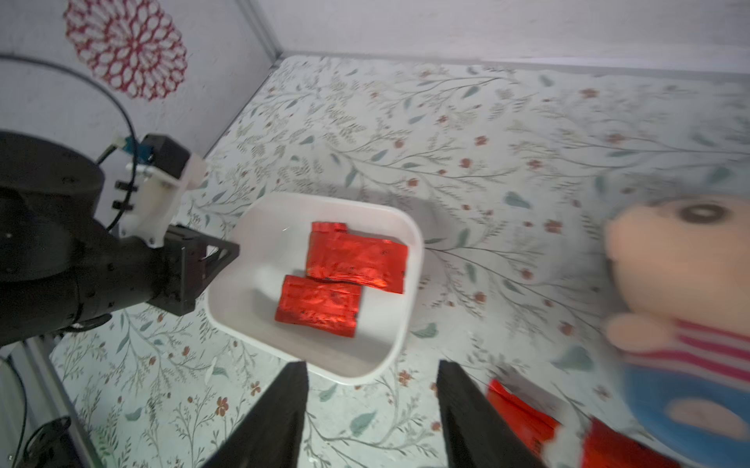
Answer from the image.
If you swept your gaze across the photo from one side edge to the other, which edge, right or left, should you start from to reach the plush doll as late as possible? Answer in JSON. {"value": "left"}
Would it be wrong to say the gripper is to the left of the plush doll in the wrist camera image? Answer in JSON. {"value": "no"}
